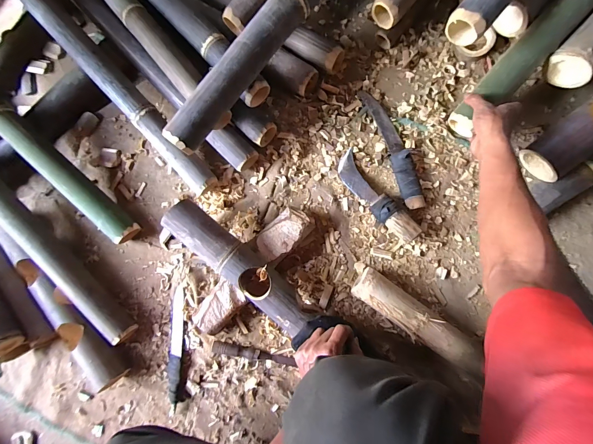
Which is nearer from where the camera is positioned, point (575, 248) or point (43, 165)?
point (575, 248)

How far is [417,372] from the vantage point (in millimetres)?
641

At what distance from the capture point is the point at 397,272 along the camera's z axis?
0.652 meters

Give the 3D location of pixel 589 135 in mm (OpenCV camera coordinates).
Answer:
(489, -144, 504)

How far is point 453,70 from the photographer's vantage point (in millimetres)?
660

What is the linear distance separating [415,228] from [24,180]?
99.1 centimetres

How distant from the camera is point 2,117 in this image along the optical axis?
26.05 inches

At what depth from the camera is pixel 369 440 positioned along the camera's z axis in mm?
174

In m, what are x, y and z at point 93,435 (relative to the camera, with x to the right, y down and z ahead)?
(-0.468, 0.494, 0.700)

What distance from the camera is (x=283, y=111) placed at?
2.319ft

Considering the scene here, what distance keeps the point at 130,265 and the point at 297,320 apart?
17.61 inches

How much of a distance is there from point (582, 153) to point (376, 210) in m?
0.355

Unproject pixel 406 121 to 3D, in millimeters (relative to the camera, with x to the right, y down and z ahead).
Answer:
(242, -222, 666)

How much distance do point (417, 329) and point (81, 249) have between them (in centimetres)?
77.9

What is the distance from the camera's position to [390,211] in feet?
2.025

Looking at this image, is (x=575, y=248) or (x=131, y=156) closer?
(x=575, y=248)

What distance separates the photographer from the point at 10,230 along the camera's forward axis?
0.663 m

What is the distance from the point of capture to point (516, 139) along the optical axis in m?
0.639

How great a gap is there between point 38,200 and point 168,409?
2.008ft

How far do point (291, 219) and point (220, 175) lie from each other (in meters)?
0.212
